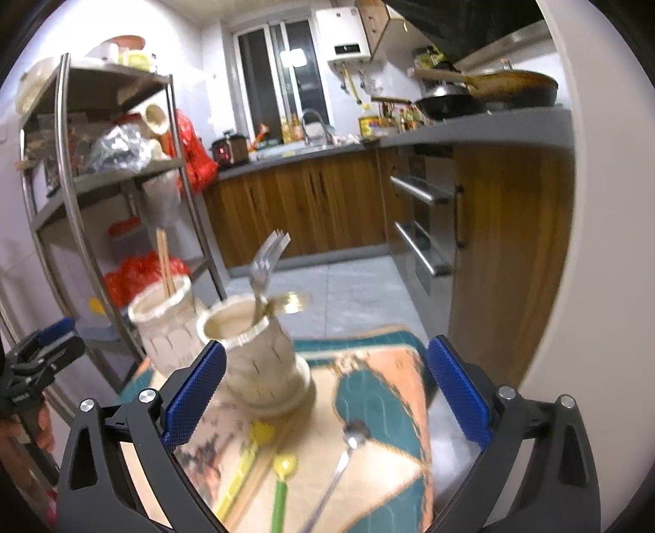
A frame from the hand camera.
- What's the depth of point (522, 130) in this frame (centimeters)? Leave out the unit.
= 20
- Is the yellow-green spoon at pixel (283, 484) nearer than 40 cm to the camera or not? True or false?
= true
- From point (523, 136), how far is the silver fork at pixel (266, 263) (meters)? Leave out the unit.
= 0.33
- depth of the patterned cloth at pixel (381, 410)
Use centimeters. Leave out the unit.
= 23
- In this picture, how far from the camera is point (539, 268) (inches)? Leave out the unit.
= 10
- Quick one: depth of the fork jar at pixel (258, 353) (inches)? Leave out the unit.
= 8
